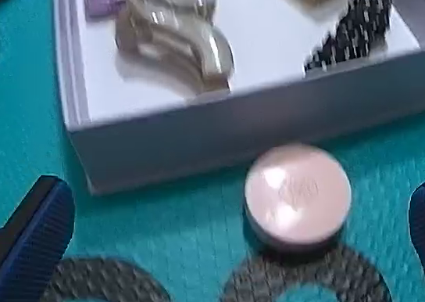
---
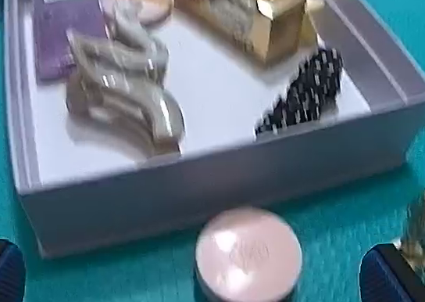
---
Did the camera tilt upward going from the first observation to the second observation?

yes

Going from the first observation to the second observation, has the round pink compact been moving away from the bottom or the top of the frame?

the top

